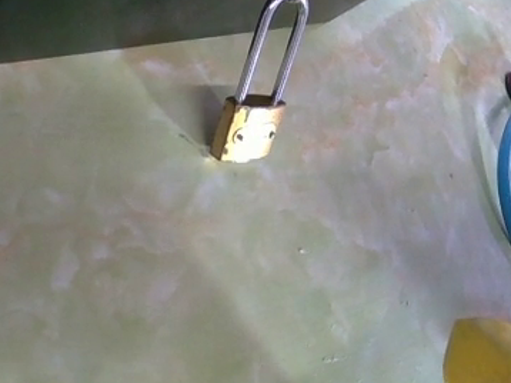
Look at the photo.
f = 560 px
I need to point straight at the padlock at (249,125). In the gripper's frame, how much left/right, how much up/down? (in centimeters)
Shift 2.0 centimeters to the right and 3.5 centimeters down.
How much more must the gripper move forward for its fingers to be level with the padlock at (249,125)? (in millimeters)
The padlock at (249,125): 133 millimeters.
